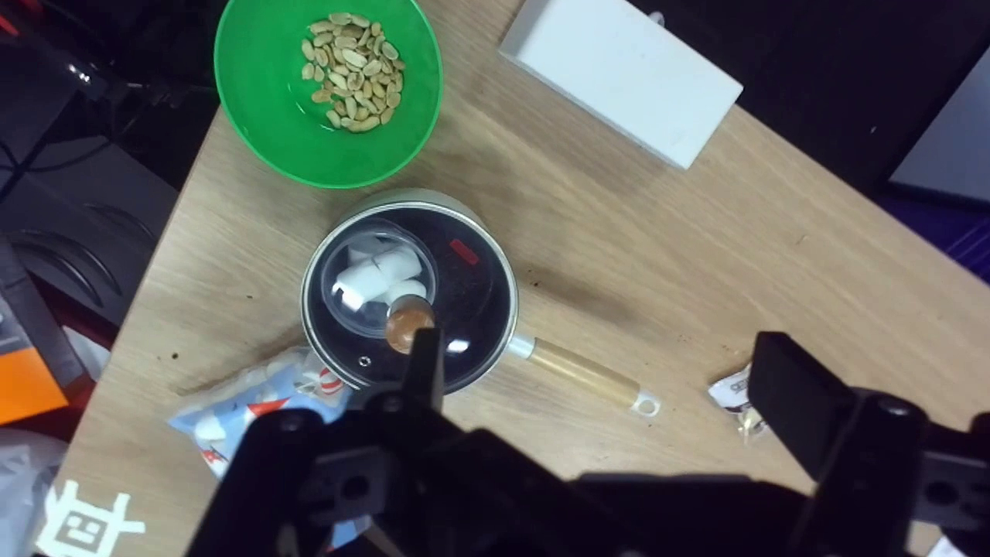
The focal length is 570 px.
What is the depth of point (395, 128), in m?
0.45
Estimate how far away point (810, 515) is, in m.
0.08
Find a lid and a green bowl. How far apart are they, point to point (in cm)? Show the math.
Lid: pixel (414, 250), depth ≈ 44.0 cm
Green bowl: pixel (328, 157), depth ≈ 44.1 cm
Difference in the image plane ≈ 9.8 cm
Depth difference = 44.1 - 44.0 = 0.1 cm
Total distance = √(difference in the image plane² + depth difference²) = √(9.8² + 0.1²) = 9.8 cm
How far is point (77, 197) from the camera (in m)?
0.82
